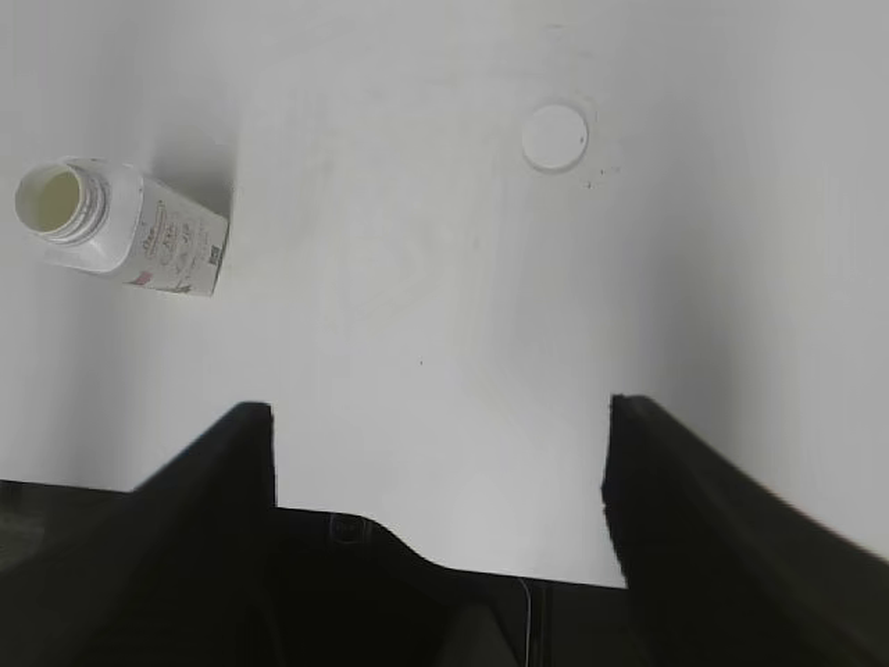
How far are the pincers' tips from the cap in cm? 32.3
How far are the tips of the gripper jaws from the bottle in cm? 28.2
